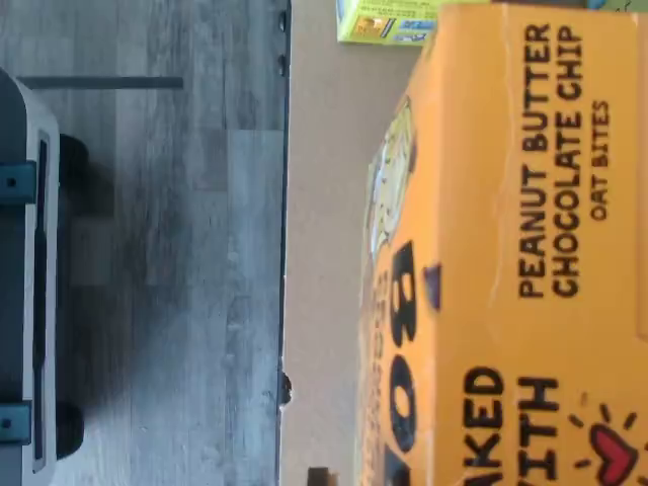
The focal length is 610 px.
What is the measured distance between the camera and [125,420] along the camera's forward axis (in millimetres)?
939

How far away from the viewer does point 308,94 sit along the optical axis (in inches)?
9.92

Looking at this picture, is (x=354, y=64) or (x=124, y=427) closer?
(x=354, y=64)

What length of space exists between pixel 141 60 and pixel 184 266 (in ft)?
1.09

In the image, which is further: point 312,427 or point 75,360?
point 75,360

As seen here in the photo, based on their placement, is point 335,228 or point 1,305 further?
point 1,305

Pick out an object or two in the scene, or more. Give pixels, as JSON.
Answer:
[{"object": "orange box", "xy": [506, 273]}]

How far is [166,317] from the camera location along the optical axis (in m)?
0.95

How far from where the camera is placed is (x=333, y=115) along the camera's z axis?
0.25 metres

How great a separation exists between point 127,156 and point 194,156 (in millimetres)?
105

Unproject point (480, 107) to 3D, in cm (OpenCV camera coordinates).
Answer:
(2.4, -2.4, 10.0)

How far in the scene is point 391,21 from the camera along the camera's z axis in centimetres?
23.0

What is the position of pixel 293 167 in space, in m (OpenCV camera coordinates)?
(-0.016, -0.036, 0.251)

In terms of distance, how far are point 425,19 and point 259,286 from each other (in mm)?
755

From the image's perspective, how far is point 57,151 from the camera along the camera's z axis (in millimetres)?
703

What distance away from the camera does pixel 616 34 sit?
3.97 inches

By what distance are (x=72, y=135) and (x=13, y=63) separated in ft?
0.49

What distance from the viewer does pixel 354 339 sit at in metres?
0.25
